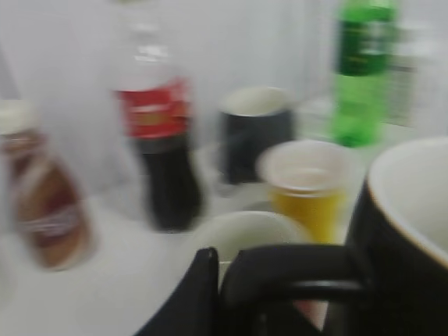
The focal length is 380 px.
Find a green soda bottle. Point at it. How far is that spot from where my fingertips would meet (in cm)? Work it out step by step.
Where the fingertips would meet: at (226, 288), depth ≈ 12.0 cm
Green soda bottle: at (368, 19), depth ≈ 38.0 cm
Forward = object depth − fingertip depth = 38.0 − 12.0 = 26.0 cm
Right of the fingertips ≈ 14.5 cm
Down from the fingertips ≈ -18.7 cm
Straight-line distance = √(forward² + right² + down²) = √(26.0² + 14.5² + (-18.7)²) = 35.2 cm
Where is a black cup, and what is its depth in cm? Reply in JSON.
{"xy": [399, 271], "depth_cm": 7.4}
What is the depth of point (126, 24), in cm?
31.0
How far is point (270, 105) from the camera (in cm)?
43.7
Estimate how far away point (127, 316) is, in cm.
31.2
